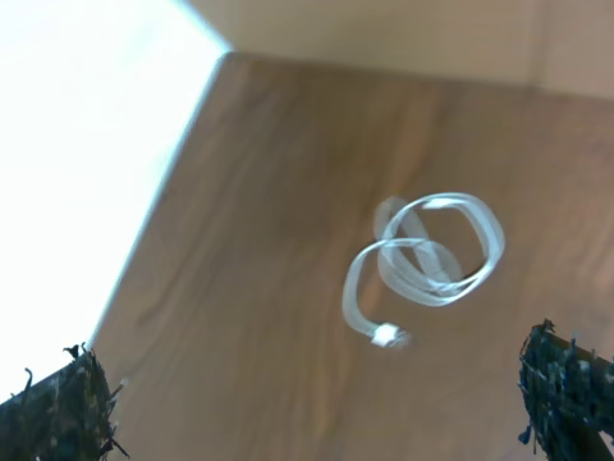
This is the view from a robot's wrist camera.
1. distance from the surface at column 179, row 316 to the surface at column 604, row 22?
Estimated: 494 millimeters.
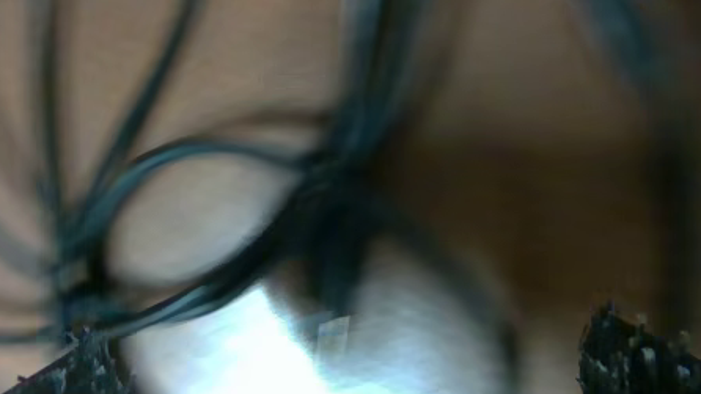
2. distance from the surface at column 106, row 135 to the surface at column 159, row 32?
Estimated: 33 millimeters.
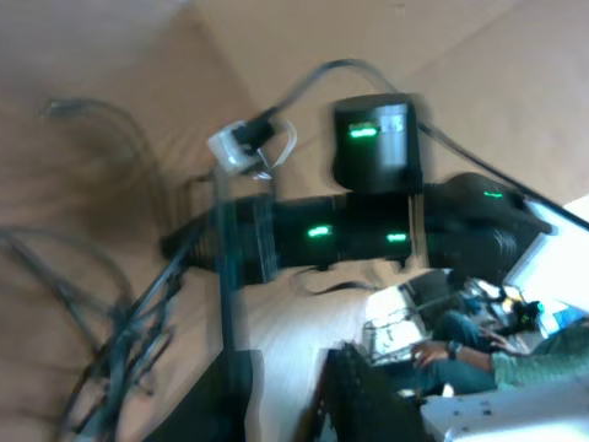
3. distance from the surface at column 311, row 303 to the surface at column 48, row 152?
Estimated: 459 millimeters.
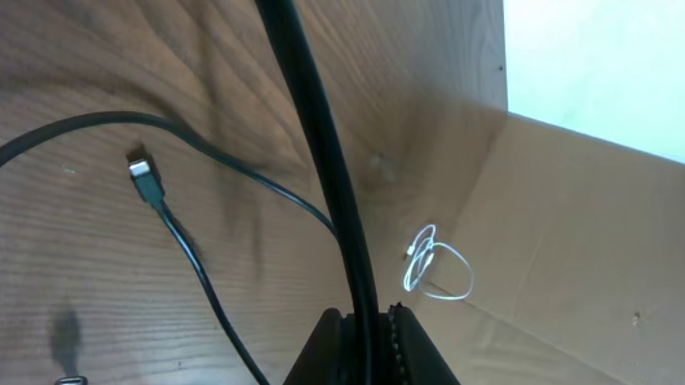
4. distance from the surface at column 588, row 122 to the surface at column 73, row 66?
Estimated: 860 millimeters.
